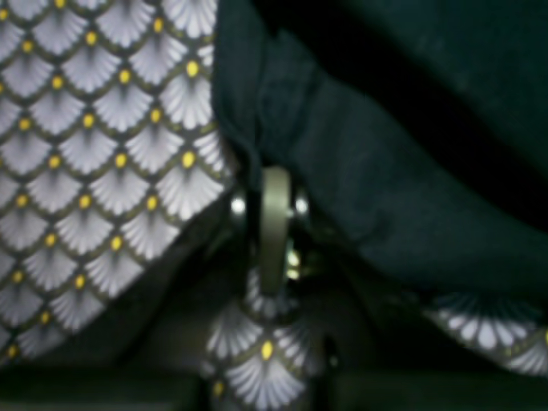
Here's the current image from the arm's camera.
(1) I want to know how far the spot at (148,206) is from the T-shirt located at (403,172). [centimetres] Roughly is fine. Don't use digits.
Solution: eleven centimetres
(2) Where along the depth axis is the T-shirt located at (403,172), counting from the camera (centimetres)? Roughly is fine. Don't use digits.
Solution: twelve centimetres
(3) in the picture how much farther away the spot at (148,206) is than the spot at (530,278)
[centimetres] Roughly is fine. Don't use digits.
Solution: four centimetres
